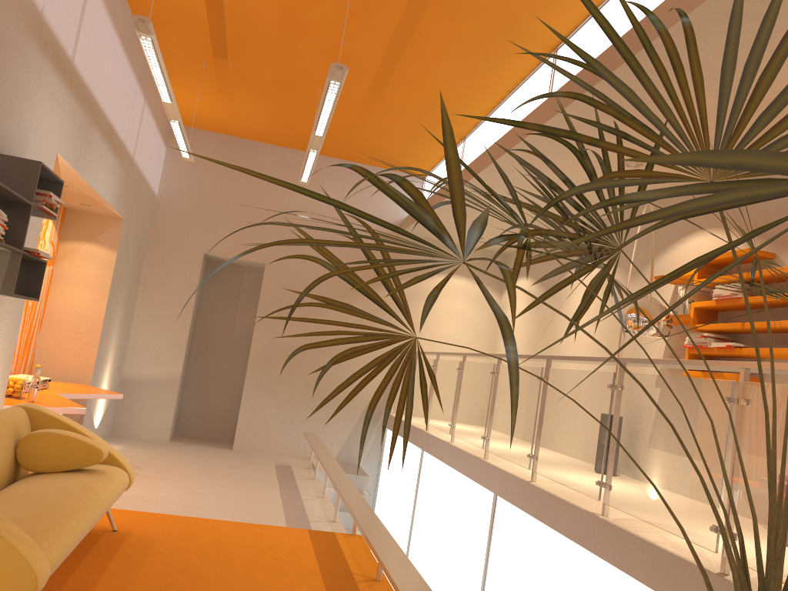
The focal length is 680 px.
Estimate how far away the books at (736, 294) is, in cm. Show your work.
Edges: (712, 294), (760, 293)
Physical span ≈ 35.1 cm
Apparent span = √((760 − 712)² + (294 − 293)²) = 48 px
Depth = focal length × physical span / apparent span = 680 × 35.1 / 48 = 497.2 cm
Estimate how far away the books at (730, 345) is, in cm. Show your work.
Edges: (710, 345), (746, 345)
Physical span ≈ 25.9 cm
Apparent span = 746 − 710 = 36 px
Depth = focal length × physical span / apparent span = 680 × 25.9 / 36 = 489.2 cm
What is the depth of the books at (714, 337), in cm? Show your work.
Edges: (690, 335), (732, 338)
Physical span ≈ 32.1 cm
Apparent span = √((732 − 690)² + (338 − 335)²) = 42 px
Depth = focal length × physical span / apparent span = 680 × 32.1 / 42 = 519.7 cm
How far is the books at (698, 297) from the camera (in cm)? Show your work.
Edges: (680, 292), (712, 292)
Physical span ≈ 25.7 cm
Apparent span = 712 − 680 = 32 px
Depth = focal length × physical span / apparent span = 680 × 25.7 / 32 = 546.1 cm
